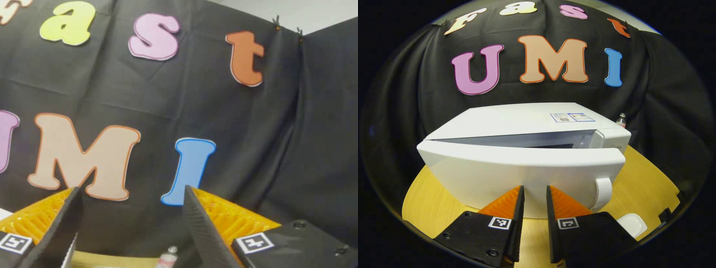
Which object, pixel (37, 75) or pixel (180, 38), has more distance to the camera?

I'd go with pixel (180, 38).

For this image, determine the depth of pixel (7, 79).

Approximately 0.574 m.

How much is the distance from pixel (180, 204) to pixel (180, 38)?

0.757 m

